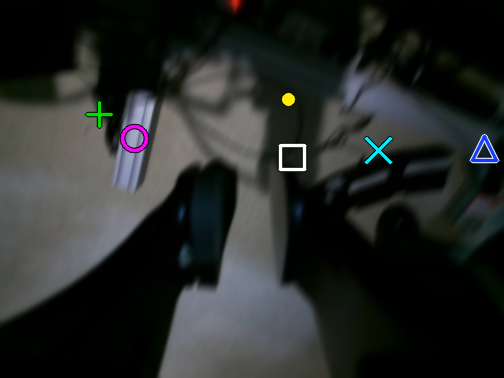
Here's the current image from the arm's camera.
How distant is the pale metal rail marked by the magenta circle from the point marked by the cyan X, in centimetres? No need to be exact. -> They're about 45 cm apart.
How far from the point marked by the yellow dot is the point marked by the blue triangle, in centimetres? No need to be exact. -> The distance is about 35 cm.
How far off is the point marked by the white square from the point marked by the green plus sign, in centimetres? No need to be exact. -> About 36 cm apart.
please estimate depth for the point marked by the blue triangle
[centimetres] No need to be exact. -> Its depth is about 51 cm.
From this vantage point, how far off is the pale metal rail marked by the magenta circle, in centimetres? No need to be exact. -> 53 cm or so.
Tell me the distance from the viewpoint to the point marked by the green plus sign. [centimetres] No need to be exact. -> About 51 cm from the camera.
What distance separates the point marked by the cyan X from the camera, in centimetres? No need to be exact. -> Around 54 cm.
